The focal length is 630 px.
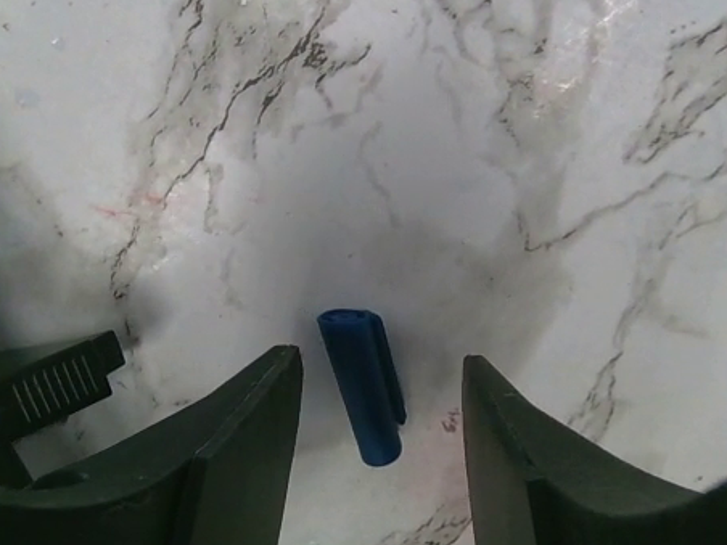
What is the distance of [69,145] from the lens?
0.141 m

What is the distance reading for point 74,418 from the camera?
161 mm

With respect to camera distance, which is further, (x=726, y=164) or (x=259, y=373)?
(x=726, y=164)

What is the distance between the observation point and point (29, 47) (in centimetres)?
13.5

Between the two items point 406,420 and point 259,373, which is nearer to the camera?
point 259,373

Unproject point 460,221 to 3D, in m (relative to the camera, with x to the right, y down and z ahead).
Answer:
(0.023, -0.012, 0.150)

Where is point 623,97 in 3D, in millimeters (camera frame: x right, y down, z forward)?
(60, -40, 142)

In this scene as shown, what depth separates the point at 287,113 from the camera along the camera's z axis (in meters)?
0.141

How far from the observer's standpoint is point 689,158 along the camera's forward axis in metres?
0.147

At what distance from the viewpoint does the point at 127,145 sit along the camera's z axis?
142 millimetres

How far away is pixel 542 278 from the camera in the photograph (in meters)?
0.155

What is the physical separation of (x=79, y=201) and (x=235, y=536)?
0.282ft

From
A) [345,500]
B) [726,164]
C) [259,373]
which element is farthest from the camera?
[345,500]

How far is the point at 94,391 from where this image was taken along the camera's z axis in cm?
13.4

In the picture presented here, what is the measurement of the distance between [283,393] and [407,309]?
0.039 metres

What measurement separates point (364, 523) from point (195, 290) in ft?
0.265

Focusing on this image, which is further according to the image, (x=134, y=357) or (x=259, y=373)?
(x=134, y=357)

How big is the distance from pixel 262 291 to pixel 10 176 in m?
0.060

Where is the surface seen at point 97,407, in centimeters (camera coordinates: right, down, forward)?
(-6.7, 3.4, 16.1)

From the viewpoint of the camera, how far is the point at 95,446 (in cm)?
16.4

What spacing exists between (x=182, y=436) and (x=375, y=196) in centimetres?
7.4

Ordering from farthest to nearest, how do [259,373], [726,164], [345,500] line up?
1. [345,500]
2. [726,164]
3. [259,373]

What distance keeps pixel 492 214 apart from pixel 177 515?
101mm
